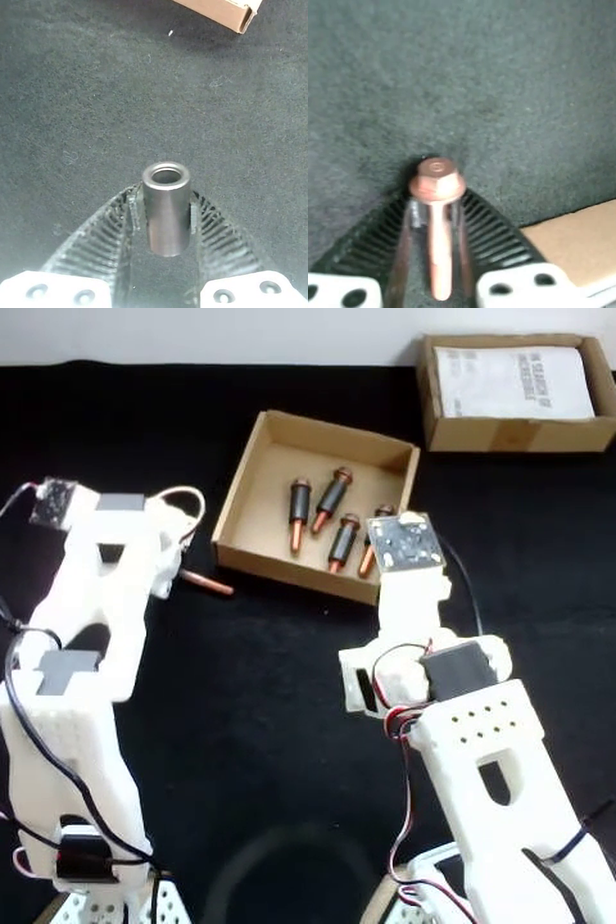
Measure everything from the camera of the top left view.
The additional distance from the camera to point (36, 259), beyond the dark steel sleeve at (166, 215), is 11.4 cm.
The distance from the camera to point (84, 114) comes out to 21.7 cm.
The real-world distance between point (102, 13) and the dark steel sleeve at (166, 215) is approximately 16.2 cm.
Measured from the camera, point (130, 33) is 20.7 cm away.
Point (102, 13) lies at roughly 21.1 cm from the camera.
Measured from the camera, point (230, 62) is 19.4 cm away.
Relative to the camera, point (206, 192) sits at a depth of 20.3 cm.
As the crow flies, point (96, 125) to point (130, 33) is 7.0 cm.
